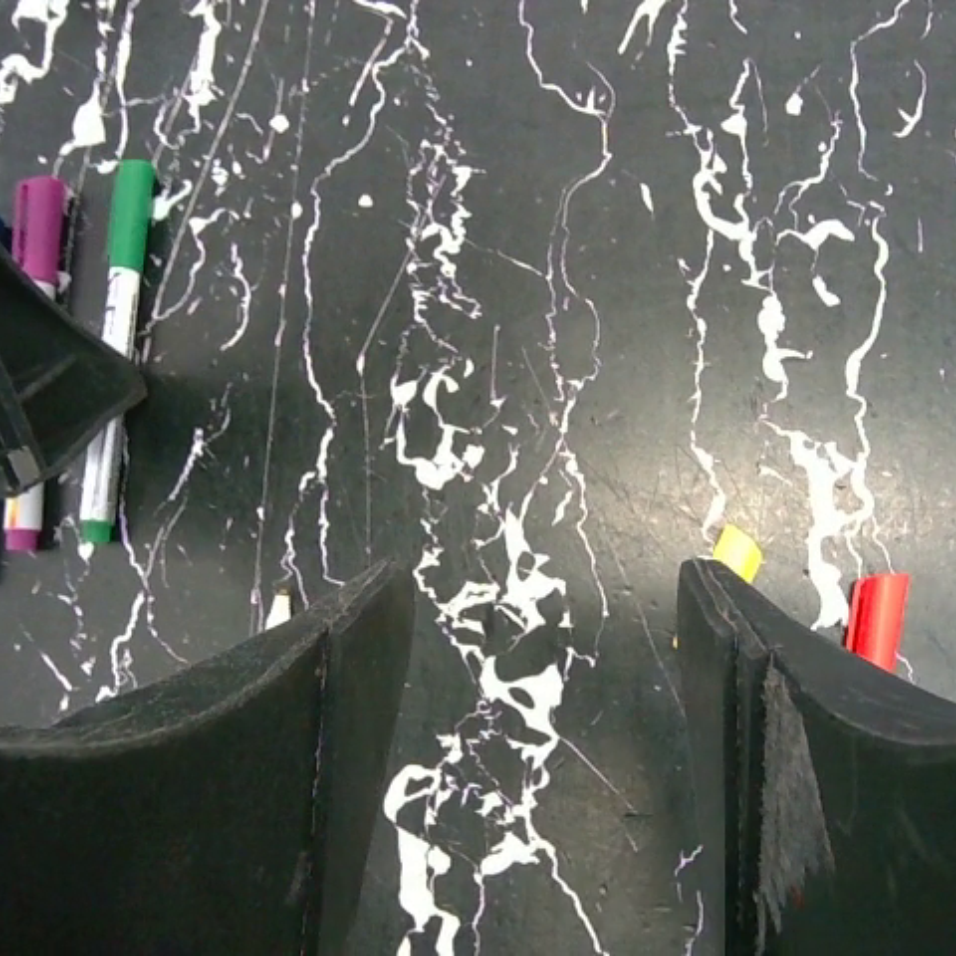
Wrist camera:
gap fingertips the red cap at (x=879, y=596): 13.0 cm
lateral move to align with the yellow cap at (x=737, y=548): right by 5.6 cm
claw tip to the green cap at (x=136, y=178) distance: 24.8 cm
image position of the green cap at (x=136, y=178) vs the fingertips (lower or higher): higher
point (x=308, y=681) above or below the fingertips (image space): below
